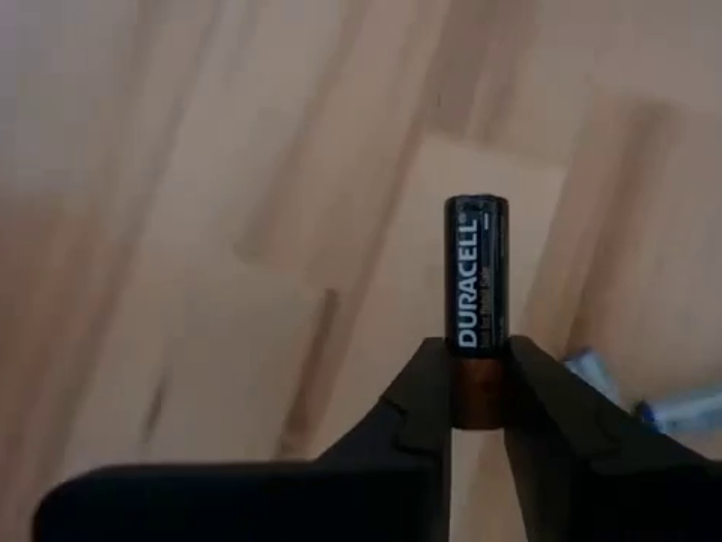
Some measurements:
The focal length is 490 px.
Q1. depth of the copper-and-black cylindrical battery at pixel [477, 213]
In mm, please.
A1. Roughly 97 mm.

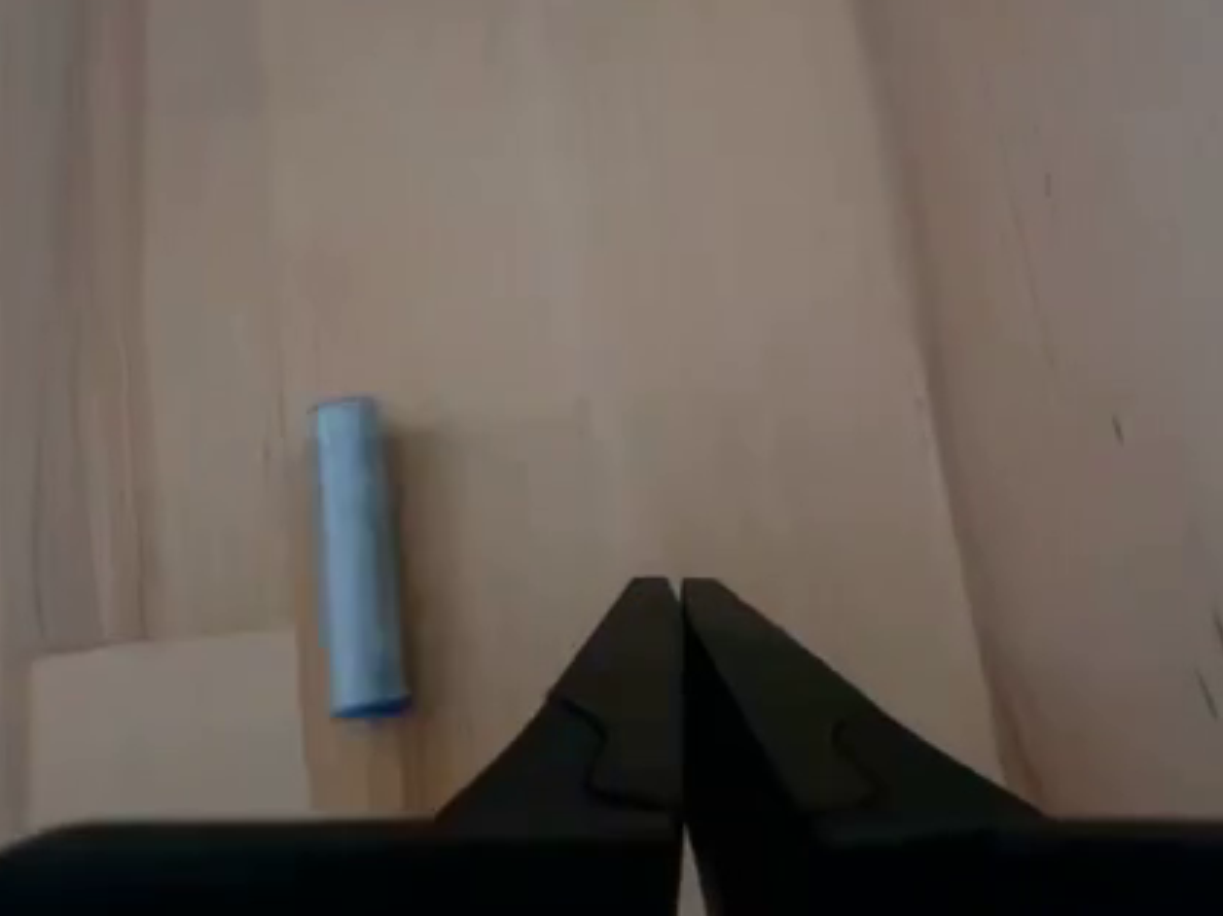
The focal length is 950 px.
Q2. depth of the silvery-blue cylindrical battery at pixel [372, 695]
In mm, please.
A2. Roughly 128 mm.

